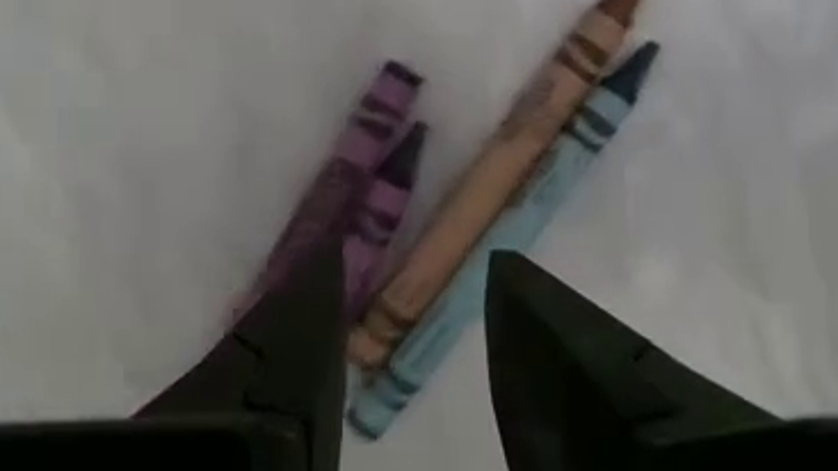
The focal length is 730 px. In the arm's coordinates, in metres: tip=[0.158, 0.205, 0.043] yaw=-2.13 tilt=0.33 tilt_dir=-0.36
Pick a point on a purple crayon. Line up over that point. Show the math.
Purple crayon: at (375, 220)
Going straight down, the gripper lands at: (418, 254)
Offset right in the picture ≈ -0.007 m
Offset up in the picture ≈ 0.006 m
Picture right, in the arm's axes = (cos(yaw), sin(yaw)) = (cos(-2.13), sin(-2.13)) = (-0.531, -0.848)
Picture up, in the arm's axes = (-sin(yaw), cos(yaw)) = (0.848, -0.531)
Move = offset right · picture right + offset up · picture up = -0.007 · (-0.531, -0.848) + 0.006 · (0.848, -0.531) = (0.009, 0.003) m
Target = tip + move = (0.158, 0.205) + (0.009, 0.003) = (0.167, 0.208) m
Length of the move = √(0.009² + 0.003²) = 0.009 m
Lined up before moving (within 0.02 m)? 0.009 < 0.02, so yes
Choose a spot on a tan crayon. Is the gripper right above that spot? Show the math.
Tan crayon: at (567, 76)
Going straight down, the gripper lands at: (418, 254)
Offset right in the picture ≈ 0.027 m
Offset up in the picture ≈ 0.032 m
Picture right, in the arm's axes = (cos(yaw), sin(yaw)) = (cos(-2.13), sin(-2.13)) = (-0.531, -0.848)
Picture up, in the arm's axes = (-sin(yaw), cos(yaw)) = (0.848, -0.531)
Move = offset right · picture right + offset up · picture up = 0.027 · (-0.531, -0.848) + 0.032 · (0.848, -0.531) = (0.013, -0.040) m
Target = tip + move = (0.158, 0.205) + (0.013, -0.040) = (0.171, 0.165) m
Length of the move = √(0.013² + (-0.040)²) = 0.042 m
Lined up (within 0.02 m)? 0.042 ≥ 0.02, so no
